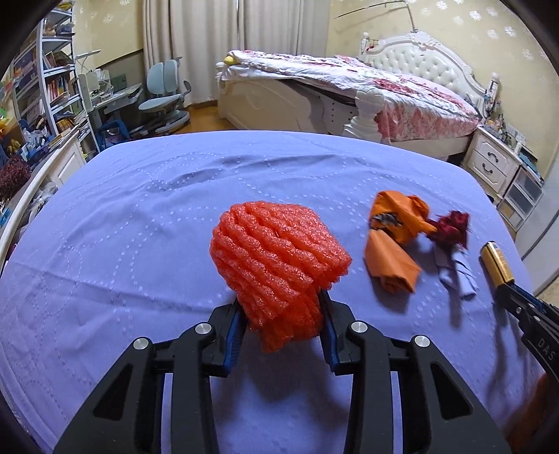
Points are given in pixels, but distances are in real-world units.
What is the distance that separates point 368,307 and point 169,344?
0.12 m

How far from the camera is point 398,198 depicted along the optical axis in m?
0.15

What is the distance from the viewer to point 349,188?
0.21m

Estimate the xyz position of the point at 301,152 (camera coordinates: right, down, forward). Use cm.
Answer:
(2.6, -10.4, 25.6)

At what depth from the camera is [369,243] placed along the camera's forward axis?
0.486 feet

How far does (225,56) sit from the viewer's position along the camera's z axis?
72.29 inches

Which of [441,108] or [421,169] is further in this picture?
[441,108]

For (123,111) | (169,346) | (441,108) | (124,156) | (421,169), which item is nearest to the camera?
(169,346)

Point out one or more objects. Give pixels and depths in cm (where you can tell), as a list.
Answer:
- purple bedspread [140, 217]: 18.1 cm
- red foam fruit net [276, 258]

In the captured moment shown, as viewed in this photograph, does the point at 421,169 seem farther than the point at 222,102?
No

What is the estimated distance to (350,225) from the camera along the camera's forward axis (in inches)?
7.02

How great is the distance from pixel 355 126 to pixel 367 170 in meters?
0.45

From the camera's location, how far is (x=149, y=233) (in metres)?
0.17

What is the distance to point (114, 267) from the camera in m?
0.14

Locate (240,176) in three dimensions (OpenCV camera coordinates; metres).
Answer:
(-0.044, -0.062, 0.222)

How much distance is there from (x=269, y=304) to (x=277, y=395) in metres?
0.06

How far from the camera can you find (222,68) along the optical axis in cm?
147.1

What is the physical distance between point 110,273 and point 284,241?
6.10 inches
